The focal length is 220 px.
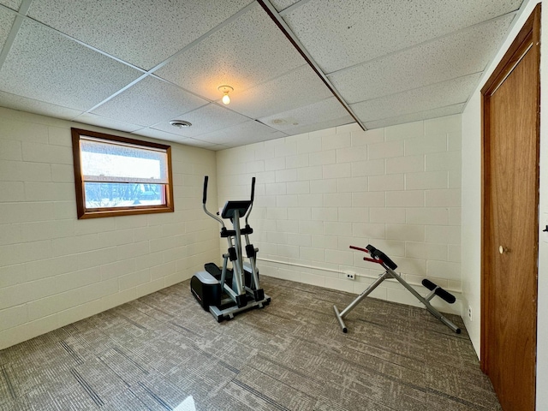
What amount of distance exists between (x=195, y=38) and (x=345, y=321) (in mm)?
2638

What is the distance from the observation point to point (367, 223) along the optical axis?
2.71 meters

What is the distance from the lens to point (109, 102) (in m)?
1.91

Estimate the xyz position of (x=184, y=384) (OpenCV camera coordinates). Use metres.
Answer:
(-0.64, 1.27, 1.53)

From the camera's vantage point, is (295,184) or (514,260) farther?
(295,184)

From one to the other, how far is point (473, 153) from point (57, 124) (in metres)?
3.97

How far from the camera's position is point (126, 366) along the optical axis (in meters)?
1.70

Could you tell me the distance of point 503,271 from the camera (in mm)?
1280

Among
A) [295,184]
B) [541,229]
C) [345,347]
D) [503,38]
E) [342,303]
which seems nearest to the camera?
[541,229]

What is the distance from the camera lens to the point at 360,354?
1.77 m

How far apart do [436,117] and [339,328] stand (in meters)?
2.41

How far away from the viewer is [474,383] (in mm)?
1455

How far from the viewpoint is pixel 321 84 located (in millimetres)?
1675

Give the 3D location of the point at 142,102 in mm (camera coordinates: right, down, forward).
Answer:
(-1172, -920, 1920)

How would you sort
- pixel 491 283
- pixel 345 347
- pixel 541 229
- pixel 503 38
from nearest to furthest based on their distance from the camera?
pixel 541 229
pixel 503 38
pixel 491 283
pixel 345 347

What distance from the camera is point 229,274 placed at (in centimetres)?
296

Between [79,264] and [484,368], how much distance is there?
3.81 m

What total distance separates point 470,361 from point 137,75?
10.6ft

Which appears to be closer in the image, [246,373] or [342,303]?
[246,373]

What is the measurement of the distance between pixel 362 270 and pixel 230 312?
1.70 m

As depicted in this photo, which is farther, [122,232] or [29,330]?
[122,232]

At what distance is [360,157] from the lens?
272 cm

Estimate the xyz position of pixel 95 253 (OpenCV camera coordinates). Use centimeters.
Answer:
(-210, 56, 254)
